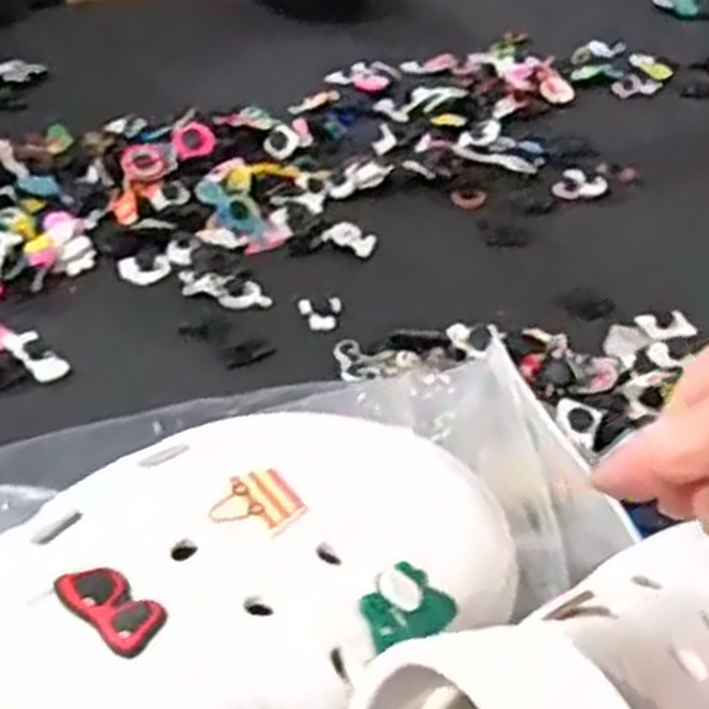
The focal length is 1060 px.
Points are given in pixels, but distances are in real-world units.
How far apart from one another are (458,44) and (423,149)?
12.77 inches

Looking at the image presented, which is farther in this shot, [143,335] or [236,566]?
[143,335]

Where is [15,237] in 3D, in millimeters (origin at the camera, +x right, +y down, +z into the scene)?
(-181, -63, 578)

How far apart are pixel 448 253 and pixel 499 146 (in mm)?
130

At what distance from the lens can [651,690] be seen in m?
0.235

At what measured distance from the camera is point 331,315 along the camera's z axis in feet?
1.784

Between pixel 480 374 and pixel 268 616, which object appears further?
pixel 480 374

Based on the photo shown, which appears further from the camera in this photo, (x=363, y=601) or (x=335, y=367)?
(x=335, y=367)

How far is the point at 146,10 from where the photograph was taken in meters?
1.008

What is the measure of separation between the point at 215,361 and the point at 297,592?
0.258m

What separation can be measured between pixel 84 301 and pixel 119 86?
49.3cm

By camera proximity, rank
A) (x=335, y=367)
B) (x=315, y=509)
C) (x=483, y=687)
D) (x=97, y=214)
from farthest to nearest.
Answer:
1. (x=97, y=214)
2. (x=335, y=367)
3. (x=315, y=509)
4. (x=483, y=687)

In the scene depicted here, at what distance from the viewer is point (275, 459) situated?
0.982ft

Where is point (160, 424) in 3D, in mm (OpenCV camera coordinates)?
(-68, 24, 375)

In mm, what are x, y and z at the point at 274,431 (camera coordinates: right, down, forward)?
(-24, 23, 314)

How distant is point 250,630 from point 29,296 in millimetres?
347

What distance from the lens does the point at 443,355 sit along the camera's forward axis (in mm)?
495

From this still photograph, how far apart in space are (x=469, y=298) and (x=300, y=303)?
3.62 inches

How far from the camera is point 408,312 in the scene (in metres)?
0.553

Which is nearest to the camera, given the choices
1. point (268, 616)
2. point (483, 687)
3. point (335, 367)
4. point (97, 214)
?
point (483, 687)

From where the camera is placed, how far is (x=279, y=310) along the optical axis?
1.799 ft

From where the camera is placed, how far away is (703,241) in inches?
24.95

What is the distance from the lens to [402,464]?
0.308 metres
